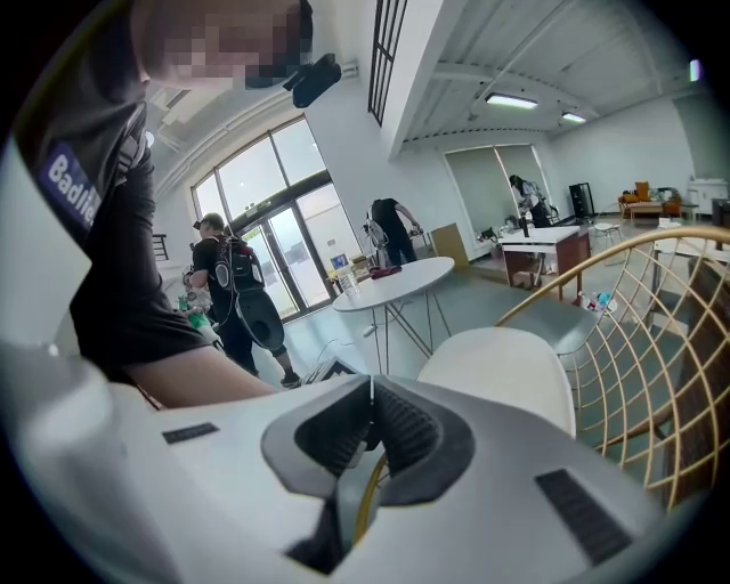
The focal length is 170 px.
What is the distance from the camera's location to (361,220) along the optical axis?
126.95 inches

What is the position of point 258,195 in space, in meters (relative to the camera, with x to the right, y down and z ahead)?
(-2.486, -2.112, 3.187)

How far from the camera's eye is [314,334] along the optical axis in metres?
2.477

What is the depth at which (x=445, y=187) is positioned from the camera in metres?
3.165

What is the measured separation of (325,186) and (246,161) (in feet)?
7.097

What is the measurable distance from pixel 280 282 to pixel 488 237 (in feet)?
16.317

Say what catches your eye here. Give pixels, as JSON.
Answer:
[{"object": "cushion", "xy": [503, 372]}]

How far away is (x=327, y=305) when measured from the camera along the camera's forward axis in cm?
379.1

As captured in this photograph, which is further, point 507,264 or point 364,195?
point 364,195

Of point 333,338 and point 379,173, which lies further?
point 379,173

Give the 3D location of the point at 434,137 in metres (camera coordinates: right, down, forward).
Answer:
(1.392, -3.277, 2.851)

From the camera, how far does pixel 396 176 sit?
10.057 ft

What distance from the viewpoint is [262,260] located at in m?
3.484

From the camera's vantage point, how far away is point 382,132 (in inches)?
98.75

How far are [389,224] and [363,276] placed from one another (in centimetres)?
87.3

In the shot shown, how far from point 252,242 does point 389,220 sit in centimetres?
312.1

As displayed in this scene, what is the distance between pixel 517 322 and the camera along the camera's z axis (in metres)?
0.995

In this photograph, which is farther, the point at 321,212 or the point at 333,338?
the point at 321,212
